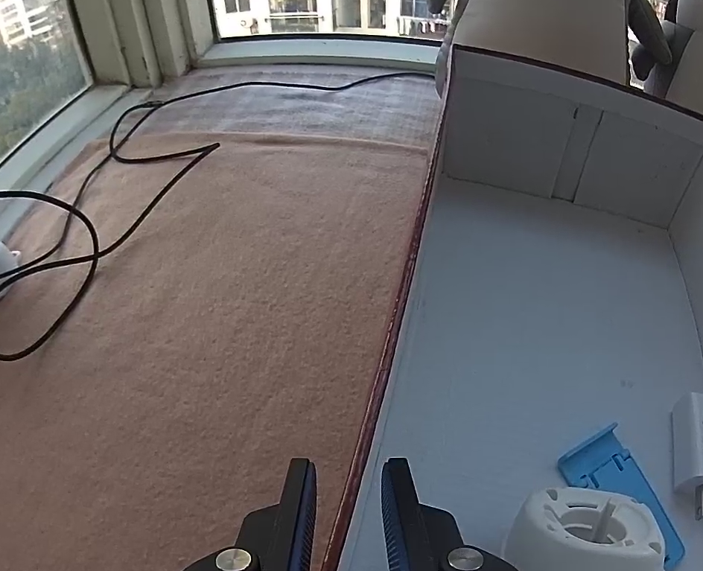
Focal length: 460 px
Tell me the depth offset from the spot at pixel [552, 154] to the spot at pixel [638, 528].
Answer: -0.168 m
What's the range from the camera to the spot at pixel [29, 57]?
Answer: 0.345 m
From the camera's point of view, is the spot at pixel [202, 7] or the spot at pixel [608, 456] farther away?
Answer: the spot at pixel [202, 7]
